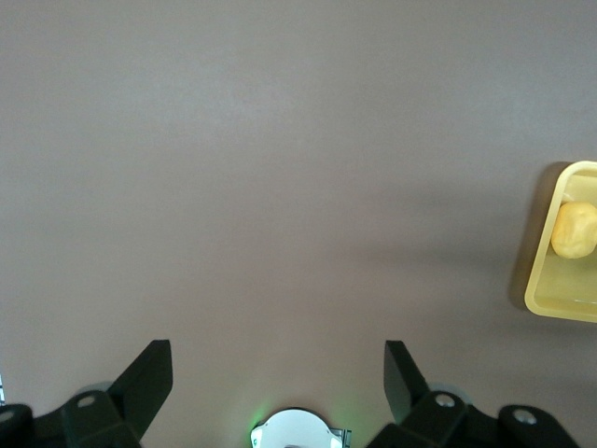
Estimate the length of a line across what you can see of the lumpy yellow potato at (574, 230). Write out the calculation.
Physical size ≈ 8.9 cm
Edges: (574, 202), (574, 258)
Size in the image = 258 - 202 = 56 px
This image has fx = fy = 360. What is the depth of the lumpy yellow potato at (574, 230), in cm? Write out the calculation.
Distance from the camera = focal length · physical size / size in the image = 360 · 8.9 / 56 = 57.2 cm
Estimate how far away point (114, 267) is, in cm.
69.4
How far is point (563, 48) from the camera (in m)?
0.534
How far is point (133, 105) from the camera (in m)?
0.618
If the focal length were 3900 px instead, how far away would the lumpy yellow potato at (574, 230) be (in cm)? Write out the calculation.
Distance from the camera = focal length · physical size / size in the image = 3900 · 8.9 / 56 = 619.8 cm
